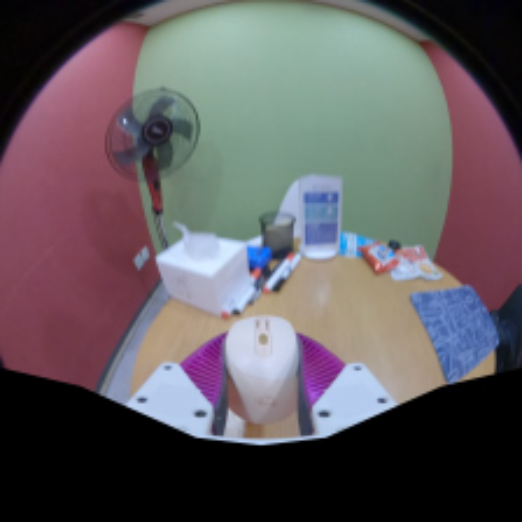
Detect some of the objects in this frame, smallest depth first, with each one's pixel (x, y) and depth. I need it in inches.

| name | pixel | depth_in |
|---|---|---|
| white tissue box | [210, 285] | 12.7 |
| marker pen | [229, 306] | 14.1 |
| marker pen | [248, 294] | 15.2 |
| marker pen | [255, 273] | 17.5 |
| red snack packet | [378, 255] | 18.0 |
| marker pen | [285, 264] | 18.4 |
| dark translucent cup | [276, 227] | 18.5 |
| red snack packet | [413, 255] | 18.9 |
| blue snack packet | [350, 243] | 22.2 |
| black electric fan | [157, 129] | 23.5 |

